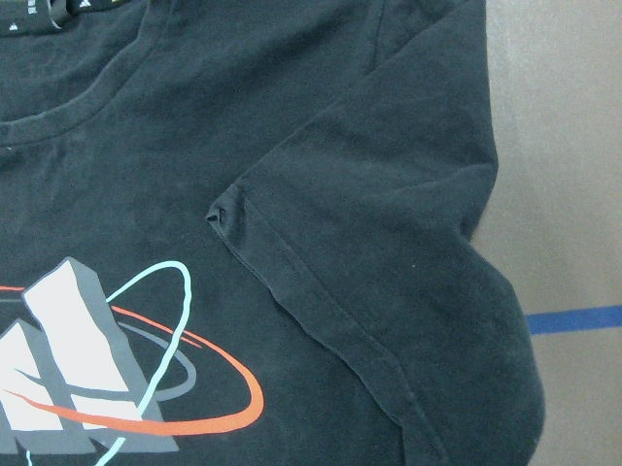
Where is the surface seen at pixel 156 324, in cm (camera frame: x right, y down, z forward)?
(-8.8, 5.3, 25.4)

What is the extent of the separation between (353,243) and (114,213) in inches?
5.74

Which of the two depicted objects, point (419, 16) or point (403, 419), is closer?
point (403, 419)

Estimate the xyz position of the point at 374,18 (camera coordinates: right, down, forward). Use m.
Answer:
(0.033, -0.113, 0.239)

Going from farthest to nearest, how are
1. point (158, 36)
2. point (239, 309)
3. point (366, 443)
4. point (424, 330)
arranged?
point (158, 36)
point (239, 309)
point (366, 443)
point (424, 330)

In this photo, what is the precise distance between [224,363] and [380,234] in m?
0.112

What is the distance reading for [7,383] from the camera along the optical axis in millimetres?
272

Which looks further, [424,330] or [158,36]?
[158,36]

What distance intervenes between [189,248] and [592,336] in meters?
0.208

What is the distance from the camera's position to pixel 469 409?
0.618 feet

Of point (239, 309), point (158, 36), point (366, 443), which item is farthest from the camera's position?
point (158, 36)

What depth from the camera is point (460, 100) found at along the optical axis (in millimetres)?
221

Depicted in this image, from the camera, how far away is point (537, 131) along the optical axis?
0.724 ft

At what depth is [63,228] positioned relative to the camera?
27.1cm

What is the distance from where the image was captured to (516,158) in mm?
221

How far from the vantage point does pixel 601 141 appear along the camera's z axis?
215mm

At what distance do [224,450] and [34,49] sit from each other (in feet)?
0.890

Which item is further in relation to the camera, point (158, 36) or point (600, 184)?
point (158, 36)

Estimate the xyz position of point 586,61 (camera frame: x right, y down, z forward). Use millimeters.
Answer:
(134, -83, 219)

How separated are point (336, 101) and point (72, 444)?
24.6cm

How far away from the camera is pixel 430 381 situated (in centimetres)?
19.8

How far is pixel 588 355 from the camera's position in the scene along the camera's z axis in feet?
0.675
